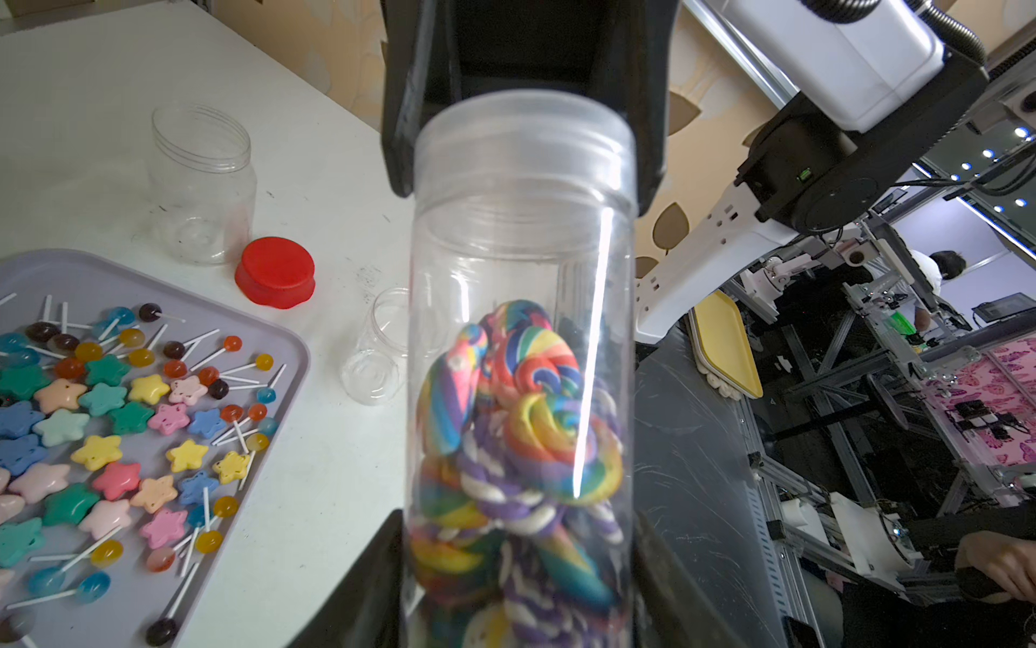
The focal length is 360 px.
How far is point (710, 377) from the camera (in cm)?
81.8
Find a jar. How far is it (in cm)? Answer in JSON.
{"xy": [199, 163], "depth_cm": 28.6}
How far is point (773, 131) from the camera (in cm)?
33.0
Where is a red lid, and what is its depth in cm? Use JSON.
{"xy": [275, 279], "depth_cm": 36.8}
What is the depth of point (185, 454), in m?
0.277
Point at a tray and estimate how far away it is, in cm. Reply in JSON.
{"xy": [95, 287], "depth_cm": 30.6}
